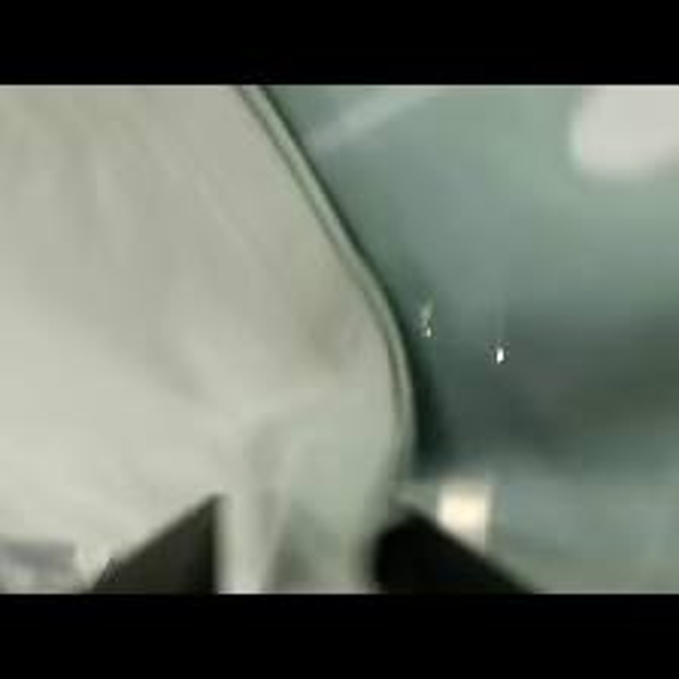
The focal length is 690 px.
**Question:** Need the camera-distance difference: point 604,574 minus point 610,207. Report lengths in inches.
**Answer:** How much farther point 604,574 is than point 610,207 from the camera: 2.8 inches.

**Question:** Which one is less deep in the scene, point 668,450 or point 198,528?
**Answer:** Of point 668,450 and point 198,528, the lower depth value goes to point 668,450.

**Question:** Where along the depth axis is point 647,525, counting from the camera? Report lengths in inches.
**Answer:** Point 647,525 has a depth from the camera of 6.4 inches.

